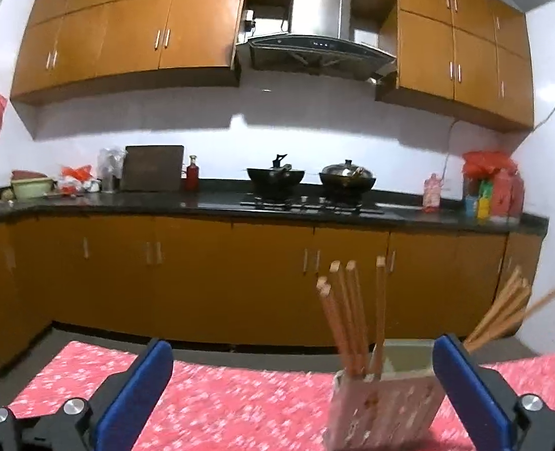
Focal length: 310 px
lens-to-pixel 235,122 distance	1.90 meters
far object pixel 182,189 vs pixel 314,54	pixel 182,189
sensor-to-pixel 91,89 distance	1.67 meters
